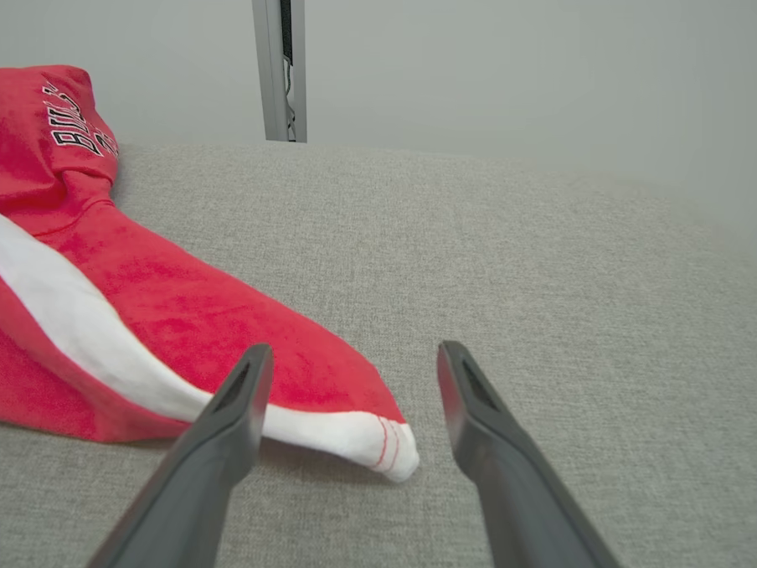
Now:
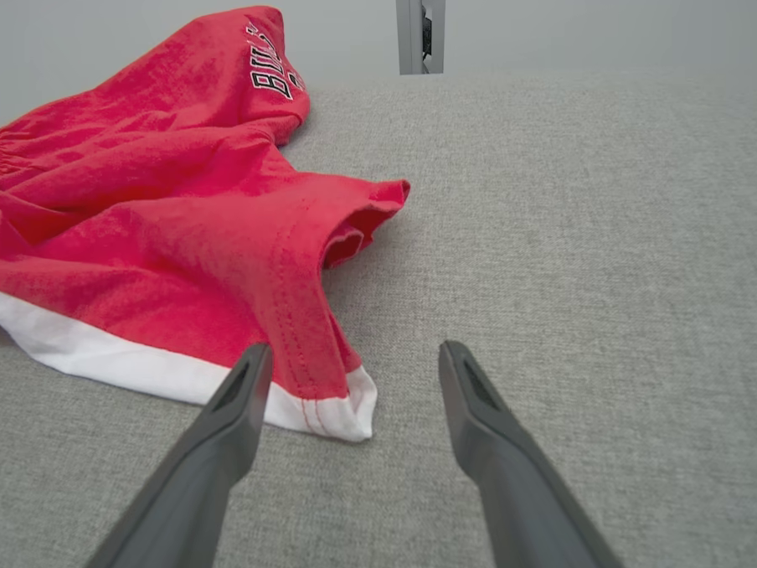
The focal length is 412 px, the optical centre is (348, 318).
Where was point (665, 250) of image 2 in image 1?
[393, 365]
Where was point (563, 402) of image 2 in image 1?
[247, 543]
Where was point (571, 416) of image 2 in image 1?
[250, 560]
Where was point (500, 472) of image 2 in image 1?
on the gripper
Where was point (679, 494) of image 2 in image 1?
out of view
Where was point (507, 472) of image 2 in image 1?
on the gripper
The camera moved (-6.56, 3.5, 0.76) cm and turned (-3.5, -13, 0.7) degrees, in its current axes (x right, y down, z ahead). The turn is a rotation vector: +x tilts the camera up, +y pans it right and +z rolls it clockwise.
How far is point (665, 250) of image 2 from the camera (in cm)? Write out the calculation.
Match in image 1: (393, 365)
Lens distortion: small
Corrected for the turn = (393, 365) rotated by (3.5, 13, -0.7) degrees = (492, 340)
Shift in x = 492 − 665 = -173 px
Pixels from centre = 492 − 348 = 144 px
Depth = (focal length × move right − pixels from centre × move ahead) ÷ shift = (412 × (-6.56) − 144 × 0.76) ÷ (-173) = (-2702.72 − 109.44) ÷ (-173) = -2812.16 ÷ (-173) = 16.3 cm
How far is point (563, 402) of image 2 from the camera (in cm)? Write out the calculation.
Match in image 1: (247, 543)
Lens distortion: small
Corrected for the turn = (247, 543) rotated by (3.5, 13, -0.7) degrees = (346, 506)
Shift in x = 346 − 563 = -217 px
Pixels from centre = 346 − 348 = -2 px
Depth = (focal length × move right − pixels from centre × move ahead) ÷ shift = (412 × (-6.56) − (-2) × 0.76) ÷ (-217) = (-2702.72 − (-1.52)) ÷ (-217) = -2701.2 ÷ (-217) = 12.4 cm
